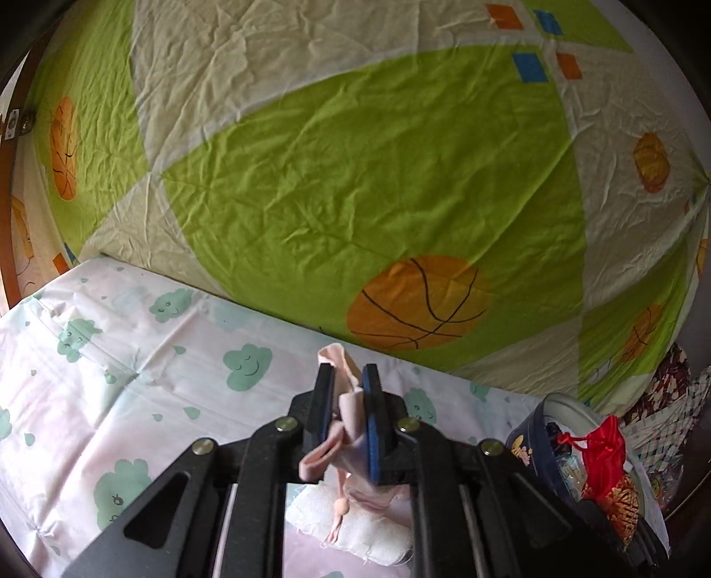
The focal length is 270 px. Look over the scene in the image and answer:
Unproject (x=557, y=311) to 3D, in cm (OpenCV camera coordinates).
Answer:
(28.3, 1.1, 28.7)

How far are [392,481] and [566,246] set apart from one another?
312mm

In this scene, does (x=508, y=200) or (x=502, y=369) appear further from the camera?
(x=502, y=369)

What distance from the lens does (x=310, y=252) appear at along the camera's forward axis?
9.78 inches

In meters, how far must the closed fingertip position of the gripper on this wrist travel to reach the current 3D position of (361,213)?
0.149

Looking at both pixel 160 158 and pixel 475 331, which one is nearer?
pixel 160 158

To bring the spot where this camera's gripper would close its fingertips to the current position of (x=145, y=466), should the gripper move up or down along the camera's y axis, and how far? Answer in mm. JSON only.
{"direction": "down", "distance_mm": 74}

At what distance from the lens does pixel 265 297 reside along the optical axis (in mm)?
289

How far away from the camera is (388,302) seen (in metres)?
0.277

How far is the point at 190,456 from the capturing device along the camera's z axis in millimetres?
62

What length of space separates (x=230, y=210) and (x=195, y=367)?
14.8 centimetres

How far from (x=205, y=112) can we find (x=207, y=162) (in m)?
0.051

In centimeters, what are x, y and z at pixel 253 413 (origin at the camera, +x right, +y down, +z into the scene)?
(-7.8, 9.1, 20.2)

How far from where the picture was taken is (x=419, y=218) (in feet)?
0.742

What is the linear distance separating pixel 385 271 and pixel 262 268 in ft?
0.397

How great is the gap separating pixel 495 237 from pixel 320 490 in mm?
258

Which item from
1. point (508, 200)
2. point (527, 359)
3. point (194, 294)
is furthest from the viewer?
point (527, 359)

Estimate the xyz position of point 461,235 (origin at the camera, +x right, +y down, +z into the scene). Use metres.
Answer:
(0.106, -0.064, 0.233)

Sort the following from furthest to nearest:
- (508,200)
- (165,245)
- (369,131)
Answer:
(165,245) → (508,200) → (369,131)

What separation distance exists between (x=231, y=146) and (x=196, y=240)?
0.340ft

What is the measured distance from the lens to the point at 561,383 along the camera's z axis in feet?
1.251

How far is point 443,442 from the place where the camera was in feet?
0.234

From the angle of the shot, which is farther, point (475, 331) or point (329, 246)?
point (475, 331)

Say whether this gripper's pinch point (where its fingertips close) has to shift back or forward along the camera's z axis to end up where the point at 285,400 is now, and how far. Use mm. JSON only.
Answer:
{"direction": "forward", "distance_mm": 98}

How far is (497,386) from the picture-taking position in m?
0.383

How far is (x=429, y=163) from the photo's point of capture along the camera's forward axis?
0.202 metres

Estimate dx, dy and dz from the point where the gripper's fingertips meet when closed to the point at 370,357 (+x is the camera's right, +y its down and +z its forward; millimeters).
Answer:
(28, 30, 193)
